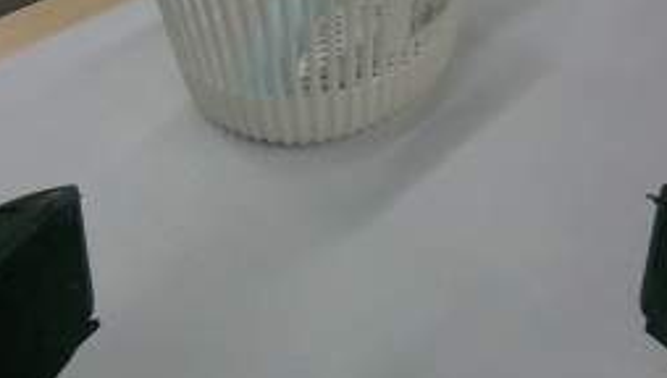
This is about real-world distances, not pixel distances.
From the spot at pixel 342,38, how far is the spot at pixel 116,203? A rough figure will do. Use a full sentence. -> distance from the spot at pixel 342,38 to the spot at pixel 116,203 is roughly 12 centimetres
what is distance of the spot at pixel 195,342 to the camera
A rough figure will do. Use a full sentence. -> The camera is separated from the spot at pixel 195,342 by 20 centimetres.
I'd like the distance from the camera to the spot at pixel 665,308. A rough figure will do. Use a full sentence. -> The camera is separated from the spot at pixel 665,308 by 9 centimetres.
